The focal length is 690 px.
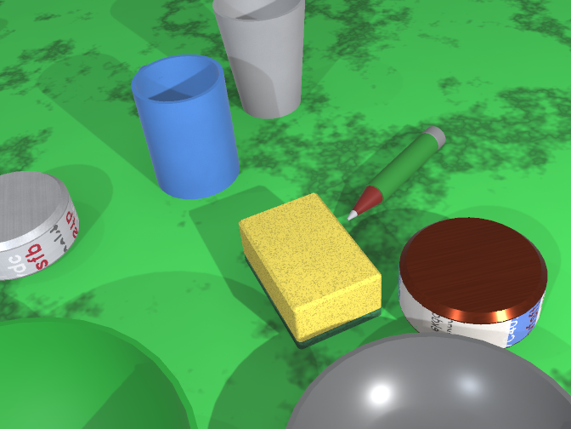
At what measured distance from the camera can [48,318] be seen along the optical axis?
355mm

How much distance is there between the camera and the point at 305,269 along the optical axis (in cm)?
41.2

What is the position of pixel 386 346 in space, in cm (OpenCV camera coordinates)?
(5.4, 7.0, 37.0)

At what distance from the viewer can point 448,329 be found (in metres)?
0.390

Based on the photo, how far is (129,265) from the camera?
481 millimetres

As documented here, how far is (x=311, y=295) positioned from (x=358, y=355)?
4.8 cm

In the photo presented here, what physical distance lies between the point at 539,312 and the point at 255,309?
0.564 feet

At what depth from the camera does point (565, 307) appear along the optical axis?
42.0 cm

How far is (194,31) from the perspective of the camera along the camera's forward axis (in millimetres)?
728

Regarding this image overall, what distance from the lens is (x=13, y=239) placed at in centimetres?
45.9

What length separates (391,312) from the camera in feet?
1.408

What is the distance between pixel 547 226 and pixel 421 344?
0.158 meters

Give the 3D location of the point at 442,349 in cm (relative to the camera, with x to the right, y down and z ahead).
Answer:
(8.4, 7.2, 37.0)

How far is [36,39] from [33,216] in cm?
34.7

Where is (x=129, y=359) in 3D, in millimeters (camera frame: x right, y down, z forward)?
(-78, 72, 346)

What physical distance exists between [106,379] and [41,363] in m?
0.037

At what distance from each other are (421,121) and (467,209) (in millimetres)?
113

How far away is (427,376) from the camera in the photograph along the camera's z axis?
372 millimetres
